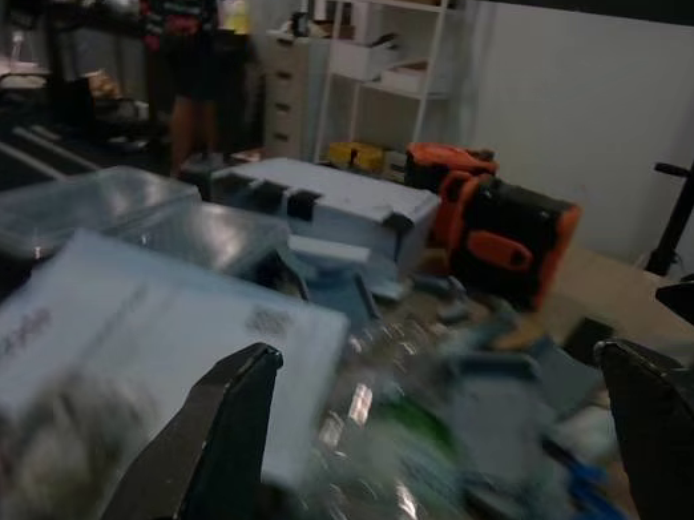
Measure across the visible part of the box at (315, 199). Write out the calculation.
Actual size ≈ 19.1 cm
Opposite edges: (225, 170), (428, 236)
Size in pixels = √((428 − 225)² + (236 − 170)²) = 213 px
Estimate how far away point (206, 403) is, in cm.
7.8
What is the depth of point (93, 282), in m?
0.25
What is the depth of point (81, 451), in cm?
17.0
